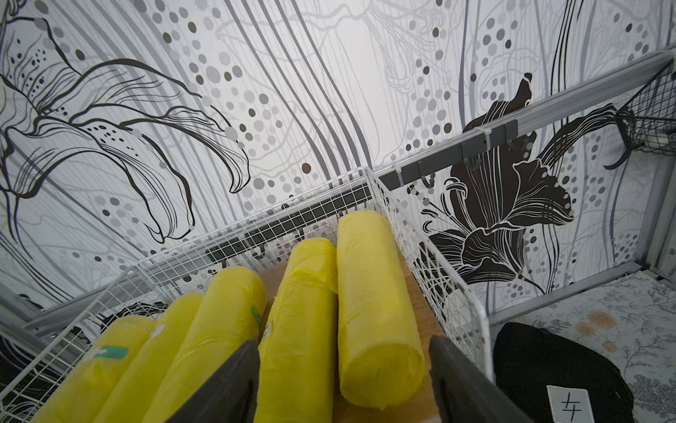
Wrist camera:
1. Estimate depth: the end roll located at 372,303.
14.1 centimetres
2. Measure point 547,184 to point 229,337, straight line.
56.7 centimetres
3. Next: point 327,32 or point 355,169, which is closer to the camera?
Point 327,32
